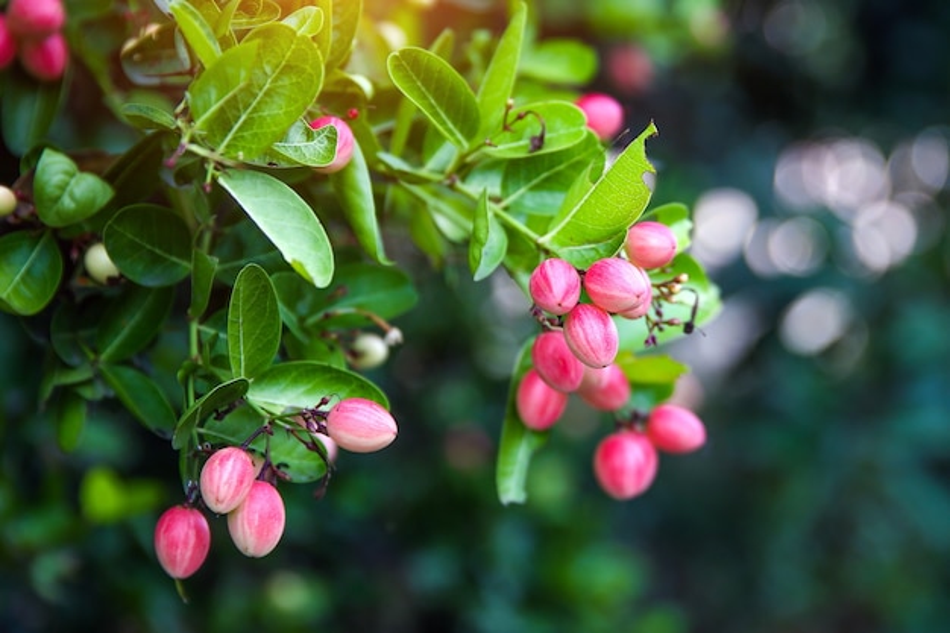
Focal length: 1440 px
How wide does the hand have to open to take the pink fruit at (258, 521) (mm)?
around 14 millimetres
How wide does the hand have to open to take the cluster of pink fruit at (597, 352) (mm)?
around 45 millimetres
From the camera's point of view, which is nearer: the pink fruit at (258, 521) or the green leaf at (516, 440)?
the pink fruit
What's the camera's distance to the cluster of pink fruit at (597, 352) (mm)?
around 358 millimetres
